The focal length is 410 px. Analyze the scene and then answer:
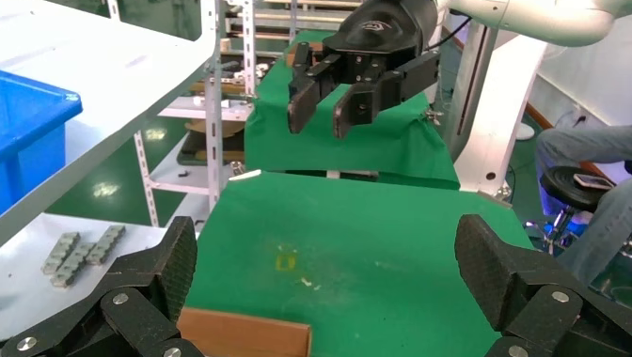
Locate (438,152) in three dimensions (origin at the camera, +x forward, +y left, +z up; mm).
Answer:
(1331, -389, 81)

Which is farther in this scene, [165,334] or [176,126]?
[176,126]

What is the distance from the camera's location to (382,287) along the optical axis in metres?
0.628

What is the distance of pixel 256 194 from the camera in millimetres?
814

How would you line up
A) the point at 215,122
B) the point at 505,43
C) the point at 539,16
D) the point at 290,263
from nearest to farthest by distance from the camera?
1. the point at 539,16
2. the point at 290,263
3. the point at 215,122
4. the point at 505,43

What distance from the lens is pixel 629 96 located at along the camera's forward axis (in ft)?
8.582

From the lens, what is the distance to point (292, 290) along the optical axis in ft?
1.990

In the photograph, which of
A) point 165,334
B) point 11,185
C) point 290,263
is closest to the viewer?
point 165,334

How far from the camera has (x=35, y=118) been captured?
29.8 cm

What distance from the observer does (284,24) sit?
2.520 metres

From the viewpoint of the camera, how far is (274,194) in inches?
32.35

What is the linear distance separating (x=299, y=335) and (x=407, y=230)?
33.7cm

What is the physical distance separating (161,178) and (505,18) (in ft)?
4.988

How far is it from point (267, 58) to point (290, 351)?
1.657m

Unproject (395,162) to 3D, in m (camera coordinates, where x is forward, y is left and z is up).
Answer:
(1.401, -0.265, 0.050)

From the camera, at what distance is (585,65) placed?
3055 mm

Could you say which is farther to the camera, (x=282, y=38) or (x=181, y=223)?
(x=282, y=38)

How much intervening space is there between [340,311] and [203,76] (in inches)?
16.41

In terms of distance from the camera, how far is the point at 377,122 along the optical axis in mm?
1336

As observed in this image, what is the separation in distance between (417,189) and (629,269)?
1905mm

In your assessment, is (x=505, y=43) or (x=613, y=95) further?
(x=613, y=95)

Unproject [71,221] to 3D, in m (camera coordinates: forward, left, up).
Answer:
(0.886, 0.551, -0.096)

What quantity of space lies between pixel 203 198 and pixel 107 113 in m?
1.727
